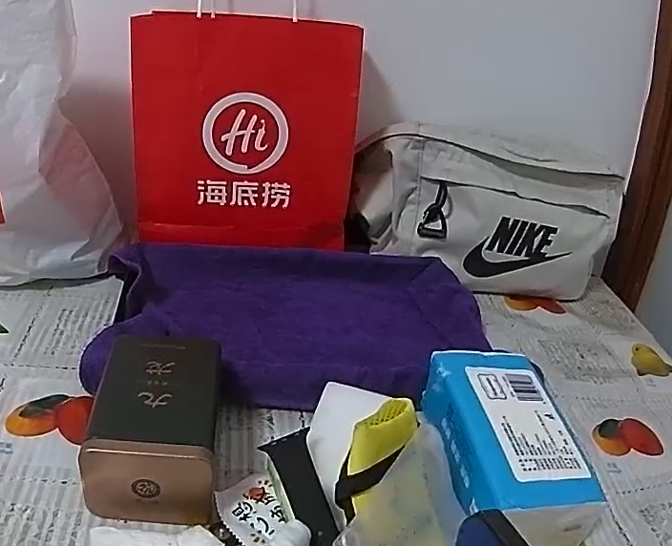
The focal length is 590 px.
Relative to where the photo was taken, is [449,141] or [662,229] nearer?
[449,141]

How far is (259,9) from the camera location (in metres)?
0.638

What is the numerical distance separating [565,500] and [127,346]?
1.032ft

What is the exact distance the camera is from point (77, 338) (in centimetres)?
49.0

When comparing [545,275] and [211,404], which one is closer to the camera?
[211,404]

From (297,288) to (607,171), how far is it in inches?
16.76

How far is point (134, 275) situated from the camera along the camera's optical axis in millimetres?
542

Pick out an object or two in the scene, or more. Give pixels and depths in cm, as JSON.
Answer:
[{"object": "black strap", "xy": [318, 543], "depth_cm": 30.7}, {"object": "red paper bag", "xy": [246, 133], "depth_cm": 57.6}, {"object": "grey Nike bag", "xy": [494, 223], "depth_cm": 65.2}, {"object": "purple towel", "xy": [289, 319], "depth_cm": 56.4}, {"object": "dark tin box", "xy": [156, 433], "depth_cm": 32.1}]

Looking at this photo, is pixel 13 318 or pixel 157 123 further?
pixel 157 123

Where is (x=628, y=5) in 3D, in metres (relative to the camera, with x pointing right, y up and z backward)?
(0.445, 0.396, -0.723)

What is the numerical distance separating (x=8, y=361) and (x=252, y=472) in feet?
0.780

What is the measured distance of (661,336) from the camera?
823 mm

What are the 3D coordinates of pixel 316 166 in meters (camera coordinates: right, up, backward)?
(-0.018, 0.110, -0.605)

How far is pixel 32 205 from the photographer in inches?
19.24

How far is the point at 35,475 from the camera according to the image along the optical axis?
0.343 metres

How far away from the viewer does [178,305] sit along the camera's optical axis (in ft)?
1.824

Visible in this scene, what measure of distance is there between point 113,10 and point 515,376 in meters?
0.568

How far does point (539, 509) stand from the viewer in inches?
12.90
